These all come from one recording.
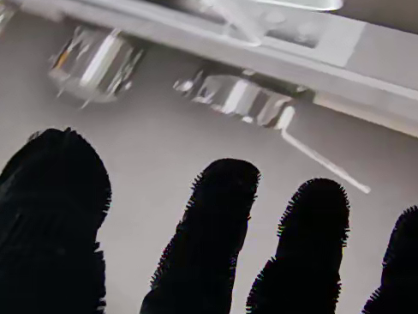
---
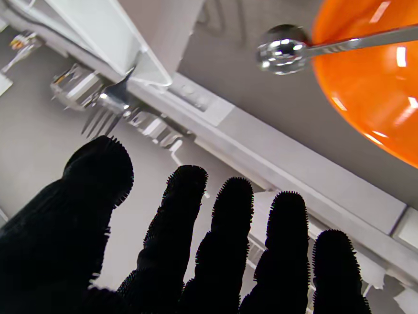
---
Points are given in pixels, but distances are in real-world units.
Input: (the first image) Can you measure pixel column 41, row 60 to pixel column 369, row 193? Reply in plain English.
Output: About 48.1cm.
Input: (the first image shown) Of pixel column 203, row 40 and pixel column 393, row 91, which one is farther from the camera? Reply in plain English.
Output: Pixel column 203, row 40.
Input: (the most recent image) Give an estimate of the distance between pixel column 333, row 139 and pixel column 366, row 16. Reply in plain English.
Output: I get 23.4cm.
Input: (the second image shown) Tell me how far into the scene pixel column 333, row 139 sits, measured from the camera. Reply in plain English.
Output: Estimated at 36.4cm.
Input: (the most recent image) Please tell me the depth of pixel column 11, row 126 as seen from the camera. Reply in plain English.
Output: 54.9cm or so.
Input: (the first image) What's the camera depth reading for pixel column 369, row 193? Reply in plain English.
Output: Pixel column 369, row 193 sits about 45.1cm away.
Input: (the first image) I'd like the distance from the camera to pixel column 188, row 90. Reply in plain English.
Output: 55.5cm, roughly.
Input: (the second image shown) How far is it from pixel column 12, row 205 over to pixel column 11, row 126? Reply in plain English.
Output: The distance is about 18.6cm.
